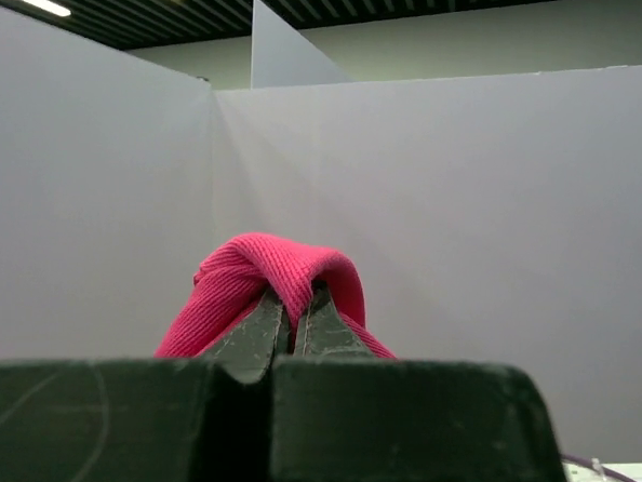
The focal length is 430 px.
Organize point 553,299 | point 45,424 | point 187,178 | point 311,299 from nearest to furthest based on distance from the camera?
point 45,424
point 311,299
point 553,299
point 187,178

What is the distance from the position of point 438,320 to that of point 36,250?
723 mm

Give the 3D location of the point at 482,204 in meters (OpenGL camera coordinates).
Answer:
(0.307, 0.069, -0.807)

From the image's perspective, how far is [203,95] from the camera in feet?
3.161

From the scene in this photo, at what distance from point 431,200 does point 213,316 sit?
2.477ft

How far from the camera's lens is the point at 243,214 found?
0.961 m

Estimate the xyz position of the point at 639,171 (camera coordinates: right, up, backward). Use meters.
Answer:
(0.548, 0.120, -0.726)

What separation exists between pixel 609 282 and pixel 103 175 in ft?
3.033

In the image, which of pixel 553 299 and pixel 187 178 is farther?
pixel 187 178

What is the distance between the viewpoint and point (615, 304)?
29.67 inches

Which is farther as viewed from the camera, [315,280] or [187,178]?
[187,178]

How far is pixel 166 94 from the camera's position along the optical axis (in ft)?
2.856

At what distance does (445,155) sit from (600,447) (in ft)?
2.022

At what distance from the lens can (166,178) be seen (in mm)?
875

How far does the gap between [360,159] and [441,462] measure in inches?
33.87

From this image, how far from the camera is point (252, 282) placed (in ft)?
0.435

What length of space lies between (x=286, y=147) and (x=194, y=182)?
0.727 ft

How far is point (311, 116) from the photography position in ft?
2.920

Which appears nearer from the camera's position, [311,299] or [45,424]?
[45,424]

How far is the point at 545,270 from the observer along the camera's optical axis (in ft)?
2.574

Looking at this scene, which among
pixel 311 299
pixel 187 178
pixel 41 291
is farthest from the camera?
pixel 187 178

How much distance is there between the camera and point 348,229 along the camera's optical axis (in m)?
0.891

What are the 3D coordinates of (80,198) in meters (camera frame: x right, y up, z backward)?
(-0.411, 0.073, -0.716)
